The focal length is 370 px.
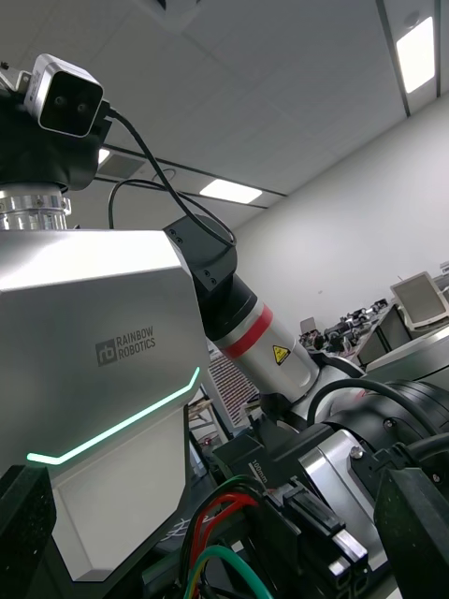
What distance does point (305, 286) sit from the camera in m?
5.092

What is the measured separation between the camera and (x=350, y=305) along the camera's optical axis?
4.757m

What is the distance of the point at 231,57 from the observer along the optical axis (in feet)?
7.707

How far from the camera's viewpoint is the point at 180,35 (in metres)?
2.039

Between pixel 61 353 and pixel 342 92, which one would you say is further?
pixel 342 92

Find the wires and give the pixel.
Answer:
(239, 501)

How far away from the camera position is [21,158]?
271mm

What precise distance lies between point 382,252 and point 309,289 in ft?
3.437

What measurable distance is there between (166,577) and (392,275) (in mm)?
4796

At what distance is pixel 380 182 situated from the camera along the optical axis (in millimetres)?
4489

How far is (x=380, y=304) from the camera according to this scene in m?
4.486

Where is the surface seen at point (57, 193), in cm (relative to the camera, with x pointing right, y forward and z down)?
(-13.4, 30.4, -8.9)

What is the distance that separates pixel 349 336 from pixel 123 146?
92.06 inches

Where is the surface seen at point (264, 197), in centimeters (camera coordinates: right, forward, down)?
(60.4, 494.7, -138.2)

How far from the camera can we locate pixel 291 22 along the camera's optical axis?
7.489 feet

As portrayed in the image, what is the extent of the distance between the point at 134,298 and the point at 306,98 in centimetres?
343.7

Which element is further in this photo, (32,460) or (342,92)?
(342,92)

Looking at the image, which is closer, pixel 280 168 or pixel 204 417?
pixel 204 417
